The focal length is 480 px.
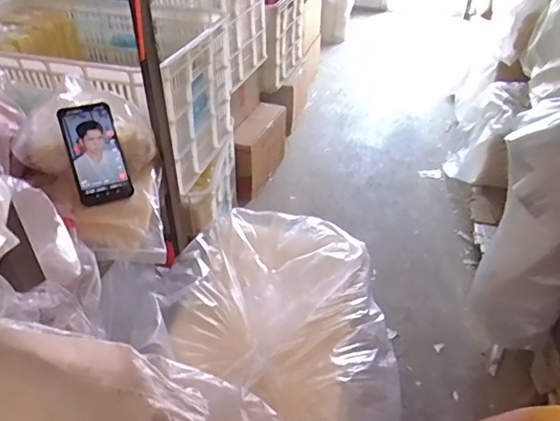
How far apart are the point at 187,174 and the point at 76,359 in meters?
0.74

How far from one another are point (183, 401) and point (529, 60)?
116.2cm

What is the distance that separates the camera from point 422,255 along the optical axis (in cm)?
151.8

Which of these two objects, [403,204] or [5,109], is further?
[403,204]

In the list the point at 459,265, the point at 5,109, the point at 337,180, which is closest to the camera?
the point at 5,109

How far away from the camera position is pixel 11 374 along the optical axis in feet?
1.51

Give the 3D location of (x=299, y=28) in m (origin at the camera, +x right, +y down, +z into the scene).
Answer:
(0.080, -0.759, 2.013)

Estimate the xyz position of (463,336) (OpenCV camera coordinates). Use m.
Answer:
(0.466, 0.321, 1.227)

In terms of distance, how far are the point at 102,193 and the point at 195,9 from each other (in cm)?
71.1

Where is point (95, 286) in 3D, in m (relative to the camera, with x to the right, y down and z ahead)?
(-0.232, 0.095, 0.605)

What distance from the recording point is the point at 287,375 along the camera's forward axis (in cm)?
75.5

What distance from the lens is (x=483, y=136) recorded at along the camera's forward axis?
158.1 cm

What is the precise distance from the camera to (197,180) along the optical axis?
1.21 metres

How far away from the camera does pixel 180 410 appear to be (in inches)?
19.09

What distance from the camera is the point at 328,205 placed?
1.67m

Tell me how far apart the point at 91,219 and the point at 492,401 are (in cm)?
92.5

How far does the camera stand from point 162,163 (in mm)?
815

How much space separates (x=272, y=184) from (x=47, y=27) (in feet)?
2.86

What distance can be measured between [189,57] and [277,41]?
0.86 meters

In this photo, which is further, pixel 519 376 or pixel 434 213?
pixel 434 213

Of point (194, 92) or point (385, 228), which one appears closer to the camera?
point (194, 92)

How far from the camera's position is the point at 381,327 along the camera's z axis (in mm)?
907

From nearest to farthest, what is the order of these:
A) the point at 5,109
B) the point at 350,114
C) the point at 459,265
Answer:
the point at 5,109 → the point at 459,265 → the point at 350,114
